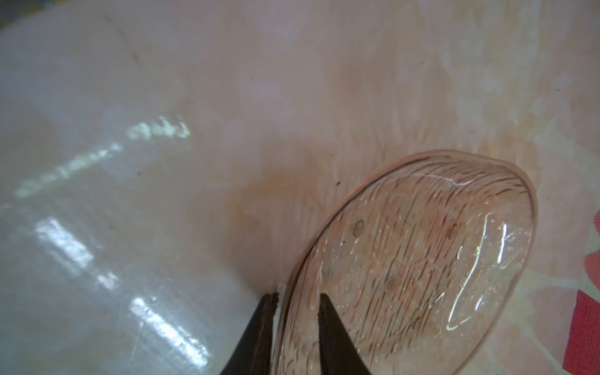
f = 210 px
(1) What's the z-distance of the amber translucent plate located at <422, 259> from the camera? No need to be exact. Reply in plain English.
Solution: 118 millimetres or so.
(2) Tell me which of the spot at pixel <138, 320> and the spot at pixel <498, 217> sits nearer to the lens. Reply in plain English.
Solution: It's the spot at pixel <138, 320>.
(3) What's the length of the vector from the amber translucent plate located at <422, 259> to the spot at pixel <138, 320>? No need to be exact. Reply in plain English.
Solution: They're about 137 millimetres apart.
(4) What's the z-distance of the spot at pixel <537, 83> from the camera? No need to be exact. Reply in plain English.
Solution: Depth: 110 millimetres.
